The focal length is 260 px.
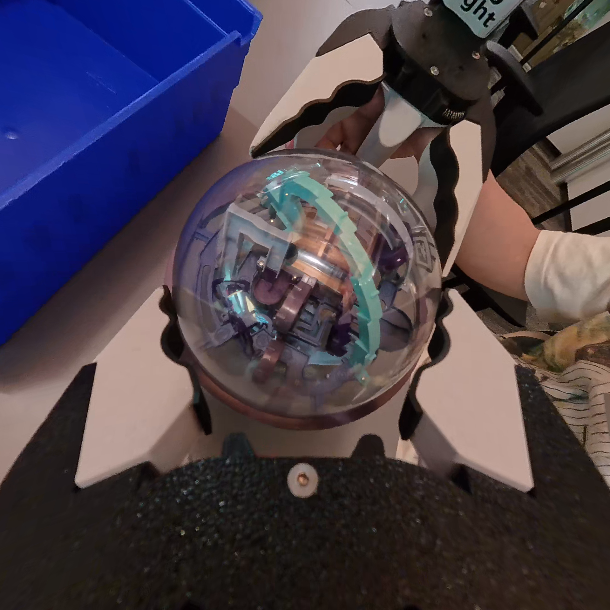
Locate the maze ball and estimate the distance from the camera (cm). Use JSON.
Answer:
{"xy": [305, 290], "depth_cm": 10.8}

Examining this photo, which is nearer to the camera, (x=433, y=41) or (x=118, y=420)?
(x=118, y=420)

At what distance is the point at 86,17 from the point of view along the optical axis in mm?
228

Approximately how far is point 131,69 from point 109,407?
0.325 meters

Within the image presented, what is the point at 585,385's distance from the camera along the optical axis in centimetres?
26.0

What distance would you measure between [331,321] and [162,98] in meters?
0.155

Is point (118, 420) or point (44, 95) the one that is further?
point (44, 95)

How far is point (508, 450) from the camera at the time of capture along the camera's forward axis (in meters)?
0.059

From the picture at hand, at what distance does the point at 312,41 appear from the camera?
1.260 ft

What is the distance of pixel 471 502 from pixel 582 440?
32.0 centimetres

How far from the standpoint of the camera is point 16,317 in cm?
15.2

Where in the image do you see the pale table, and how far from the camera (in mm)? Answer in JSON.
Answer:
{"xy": [99, 280], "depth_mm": 189}

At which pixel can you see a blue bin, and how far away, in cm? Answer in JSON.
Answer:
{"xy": [99, 99], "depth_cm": 22.3}

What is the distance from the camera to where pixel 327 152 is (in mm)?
128

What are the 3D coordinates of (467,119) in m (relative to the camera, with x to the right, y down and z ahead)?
(0.104, -0.119, 0.164)

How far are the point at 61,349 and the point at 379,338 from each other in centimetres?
20.3

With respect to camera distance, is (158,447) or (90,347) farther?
(90,347)

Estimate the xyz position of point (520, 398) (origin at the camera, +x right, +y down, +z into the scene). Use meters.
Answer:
(0.059, 0.026, 0.070)

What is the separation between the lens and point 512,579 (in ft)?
0.128

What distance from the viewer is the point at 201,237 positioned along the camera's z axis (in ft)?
0.392
